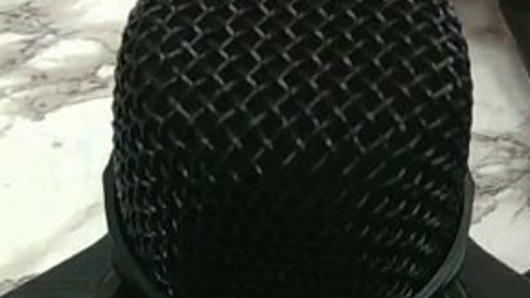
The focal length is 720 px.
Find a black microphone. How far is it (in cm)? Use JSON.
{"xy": [291, 133], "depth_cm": 8.4}
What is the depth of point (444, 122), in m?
0.090
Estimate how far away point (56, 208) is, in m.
0.367
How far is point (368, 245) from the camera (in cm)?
9.0
